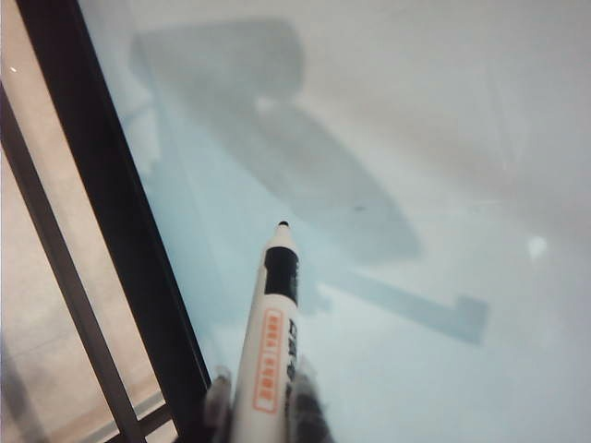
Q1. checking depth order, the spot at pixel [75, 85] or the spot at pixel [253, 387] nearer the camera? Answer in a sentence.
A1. Between the spot at pixel [75, 85] and the spot at pixel [253, 387], the one that comes first in depth is the spot at pixel [253, 387].

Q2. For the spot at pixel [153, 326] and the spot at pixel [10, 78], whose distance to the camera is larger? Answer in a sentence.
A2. Of the spot at pixel [153, 326] and the spot at pixel [10, 78], the camera is farther from the spot at pixel [153, 326].

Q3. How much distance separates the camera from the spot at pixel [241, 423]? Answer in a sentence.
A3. The spot at pixel [241, 423] has a depth from the camera of 8.1 centimetres.

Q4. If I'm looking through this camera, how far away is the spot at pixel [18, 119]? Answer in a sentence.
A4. Measured from the camera, the spot at pixel [18, 119] is 27.8 centimetres away.

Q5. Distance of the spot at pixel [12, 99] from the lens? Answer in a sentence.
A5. The spot at pixel [12, 99] is at a depth of 27.5 centimetres.

